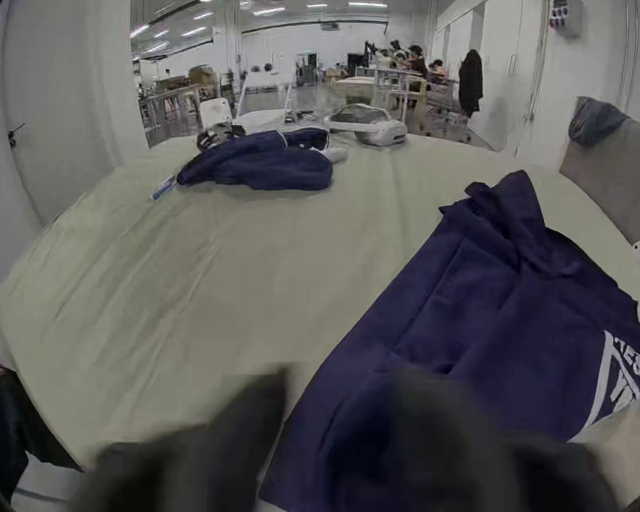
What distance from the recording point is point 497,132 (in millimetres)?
2293

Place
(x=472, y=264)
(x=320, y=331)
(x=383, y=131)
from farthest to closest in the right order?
(x=383, y=131) > (x=472, y=264) > (x=320, y=331)

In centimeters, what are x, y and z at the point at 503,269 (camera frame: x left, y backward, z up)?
(-25.2, -28.1, -1.8)

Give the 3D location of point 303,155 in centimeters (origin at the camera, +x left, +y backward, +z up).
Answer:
(4.0, -52.4, 22.3)

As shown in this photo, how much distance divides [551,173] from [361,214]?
964 mm

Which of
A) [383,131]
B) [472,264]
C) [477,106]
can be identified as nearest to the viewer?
[472,264]

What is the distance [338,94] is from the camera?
408.2 cm

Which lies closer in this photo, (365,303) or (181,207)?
(365,303)

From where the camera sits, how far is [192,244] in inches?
14.61

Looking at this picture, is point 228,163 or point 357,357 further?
point 228,163

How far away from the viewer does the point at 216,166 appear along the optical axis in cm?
52.1

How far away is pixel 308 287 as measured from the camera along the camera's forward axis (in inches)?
11.67

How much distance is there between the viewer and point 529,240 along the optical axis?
0.961ft

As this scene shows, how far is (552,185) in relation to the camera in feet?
1.891

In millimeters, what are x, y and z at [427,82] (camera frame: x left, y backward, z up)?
(-1659, -3148, 2862)

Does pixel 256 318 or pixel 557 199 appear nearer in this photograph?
pixel 256 318

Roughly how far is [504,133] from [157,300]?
333.2 centimetres

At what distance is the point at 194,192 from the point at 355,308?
450 millimetres

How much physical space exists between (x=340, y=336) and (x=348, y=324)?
17 mm

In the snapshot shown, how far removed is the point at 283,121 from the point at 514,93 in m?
2.535

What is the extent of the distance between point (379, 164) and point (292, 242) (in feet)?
1.158

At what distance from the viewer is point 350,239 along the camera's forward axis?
0.361 m

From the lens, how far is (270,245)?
358 mm
